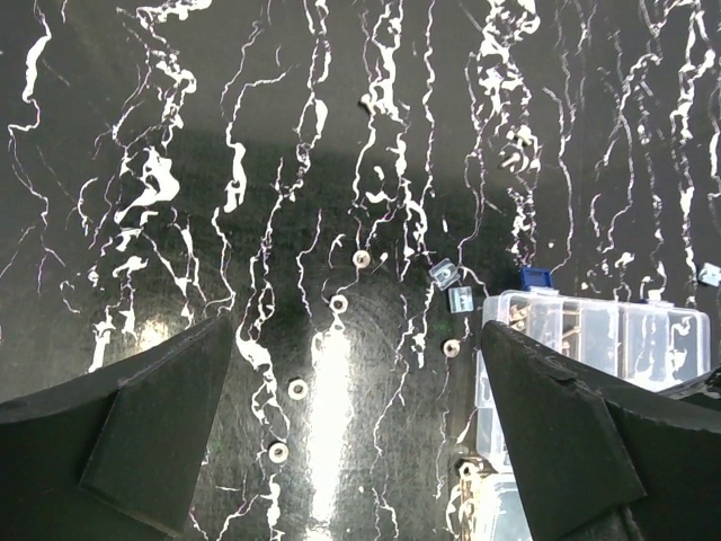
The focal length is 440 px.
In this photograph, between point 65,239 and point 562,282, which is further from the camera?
point 562,282

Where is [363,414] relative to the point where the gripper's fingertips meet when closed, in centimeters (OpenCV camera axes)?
(0.3, 8.6, 18.1)

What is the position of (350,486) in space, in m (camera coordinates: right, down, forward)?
(-0.008, 0.157, 0.323)

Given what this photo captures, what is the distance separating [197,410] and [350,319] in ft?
0.716

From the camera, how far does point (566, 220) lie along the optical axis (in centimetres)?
39.3

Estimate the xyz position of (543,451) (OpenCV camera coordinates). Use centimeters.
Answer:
(4.3, 4.2, 10.3)

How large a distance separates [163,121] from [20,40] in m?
0.103

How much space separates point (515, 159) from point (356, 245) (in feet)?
0.536

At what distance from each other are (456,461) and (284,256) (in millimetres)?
210

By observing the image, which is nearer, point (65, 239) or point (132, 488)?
point (132, 488)

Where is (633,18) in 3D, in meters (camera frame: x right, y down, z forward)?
(0.274, -0.258, 0.438)

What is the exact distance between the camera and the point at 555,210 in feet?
1.286

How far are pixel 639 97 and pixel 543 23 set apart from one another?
0.122 meters

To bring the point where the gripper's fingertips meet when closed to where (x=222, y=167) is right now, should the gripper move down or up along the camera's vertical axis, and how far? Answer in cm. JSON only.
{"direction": "up", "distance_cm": 9.8}

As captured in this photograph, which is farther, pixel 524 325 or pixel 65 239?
pixel 524 325

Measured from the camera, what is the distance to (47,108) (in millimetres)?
296

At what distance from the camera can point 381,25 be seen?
366 mm

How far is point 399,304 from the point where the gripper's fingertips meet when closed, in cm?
19.9

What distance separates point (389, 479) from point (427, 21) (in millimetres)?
378

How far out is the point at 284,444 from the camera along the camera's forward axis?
0.313 meters

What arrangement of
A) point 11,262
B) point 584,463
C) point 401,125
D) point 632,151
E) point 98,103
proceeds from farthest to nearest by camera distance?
point 632,151
point 401,125
point 98,103
point 11,262
point 584,463

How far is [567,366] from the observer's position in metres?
0.101

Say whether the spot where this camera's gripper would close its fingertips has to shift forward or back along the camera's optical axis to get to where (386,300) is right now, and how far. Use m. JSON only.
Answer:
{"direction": "forward", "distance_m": 0.194}

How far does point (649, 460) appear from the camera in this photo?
6.5 centimetres

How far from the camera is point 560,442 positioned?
9.3 cm

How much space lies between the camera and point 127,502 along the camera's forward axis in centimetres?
8.5

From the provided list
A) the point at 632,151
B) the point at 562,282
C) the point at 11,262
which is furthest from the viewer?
the point at 632,151
